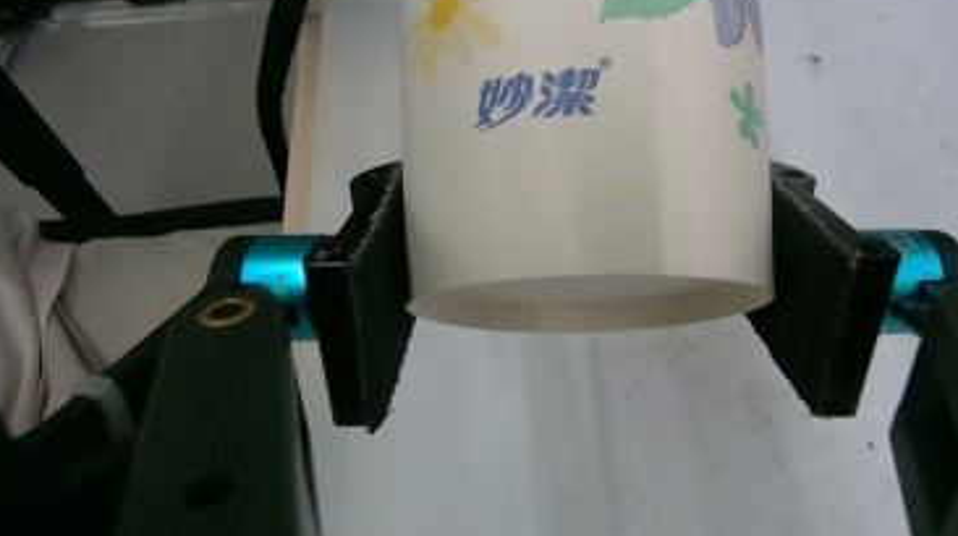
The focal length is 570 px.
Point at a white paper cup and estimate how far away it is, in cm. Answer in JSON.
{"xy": [587, 139], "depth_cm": 7.2}
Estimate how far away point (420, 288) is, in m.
0.09
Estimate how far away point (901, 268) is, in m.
0.08
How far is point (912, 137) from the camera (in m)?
0.27
